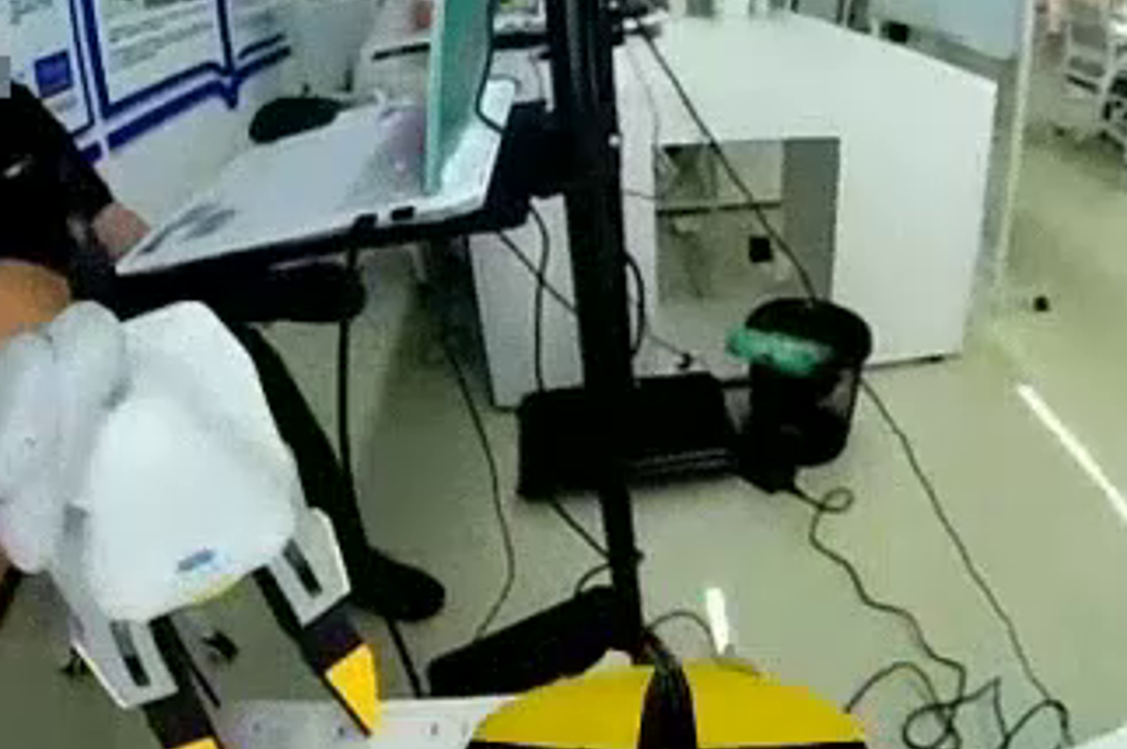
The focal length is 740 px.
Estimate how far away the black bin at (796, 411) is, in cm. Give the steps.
Physical size ≈ 34.7 cm
Edges: (808, 299), (808, 463)
Apparent size = 463 − 299 = 164 px
Depth = focal length × physical size ÷ apparent size = 740 × 34.7 ÷ 164 = 156.6 cm
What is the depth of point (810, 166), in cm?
169.2
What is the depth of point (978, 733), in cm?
93.9
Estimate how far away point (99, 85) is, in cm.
161.2
